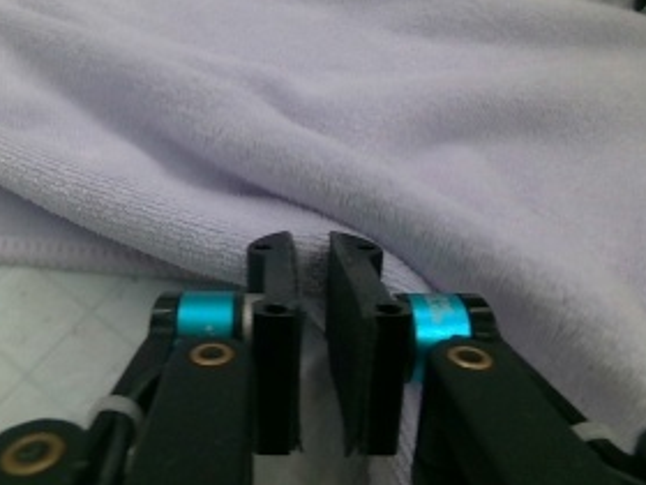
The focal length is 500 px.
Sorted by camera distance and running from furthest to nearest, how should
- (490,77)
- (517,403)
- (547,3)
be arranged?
(547,3), (490,77), (517,403)

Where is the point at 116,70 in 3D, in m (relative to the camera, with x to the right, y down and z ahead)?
(-0.055, -0.046, 0.128)

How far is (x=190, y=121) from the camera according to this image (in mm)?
121

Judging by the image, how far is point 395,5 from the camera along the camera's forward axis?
19.3cm

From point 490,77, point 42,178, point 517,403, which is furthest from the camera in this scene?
point 490,77

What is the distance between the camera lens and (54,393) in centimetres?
10.3

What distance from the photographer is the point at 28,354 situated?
10.6 cm

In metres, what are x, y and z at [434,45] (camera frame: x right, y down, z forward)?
(0.040, -0.072, 0.189)

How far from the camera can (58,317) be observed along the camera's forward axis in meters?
0.112

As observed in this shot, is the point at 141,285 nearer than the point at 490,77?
Yes

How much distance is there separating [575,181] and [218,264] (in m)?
0.118

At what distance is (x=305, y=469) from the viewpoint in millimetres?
107

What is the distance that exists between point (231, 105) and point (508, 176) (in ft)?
0.281

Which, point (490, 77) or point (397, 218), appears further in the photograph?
point (490, 77)

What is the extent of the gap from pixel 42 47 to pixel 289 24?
84 mm

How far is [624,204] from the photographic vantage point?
0.523 ft

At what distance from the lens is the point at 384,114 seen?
0.155 m

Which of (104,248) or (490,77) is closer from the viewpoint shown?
(104,248)

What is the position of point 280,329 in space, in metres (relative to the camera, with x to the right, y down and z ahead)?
(-0.007, 0.013, 0.077)

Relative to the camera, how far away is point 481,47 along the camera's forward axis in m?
0.192

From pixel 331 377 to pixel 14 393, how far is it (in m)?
0.069

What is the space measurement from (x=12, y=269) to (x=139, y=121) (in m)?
0.049
